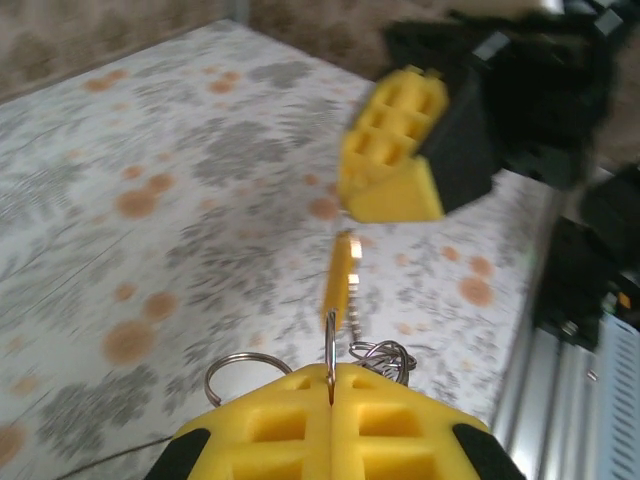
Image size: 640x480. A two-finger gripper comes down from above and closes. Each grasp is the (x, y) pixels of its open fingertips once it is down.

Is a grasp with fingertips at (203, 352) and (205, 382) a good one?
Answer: No

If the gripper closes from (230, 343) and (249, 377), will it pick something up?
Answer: Yes

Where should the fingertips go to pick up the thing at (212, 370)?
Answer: [[240, 345], [245, 374]]

